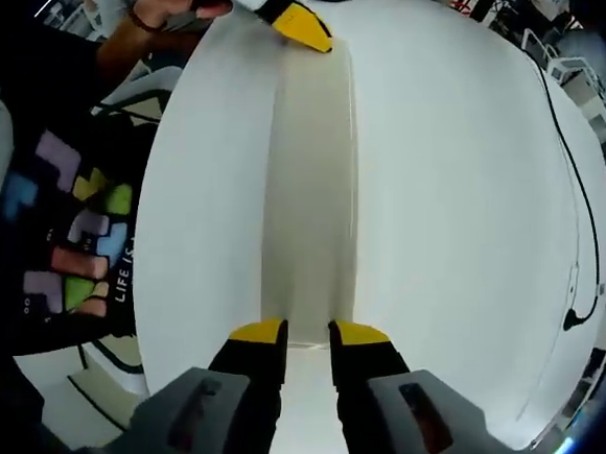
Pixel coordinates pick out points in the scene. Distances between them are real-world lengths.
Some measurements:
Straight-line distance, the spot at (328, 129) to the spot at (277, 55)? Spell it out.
twelve centimetres

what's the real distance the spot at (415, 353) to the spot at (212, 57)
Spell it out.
thirty-four centimetres

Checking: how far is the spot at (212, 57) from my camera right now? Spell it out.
seventeen centimetres

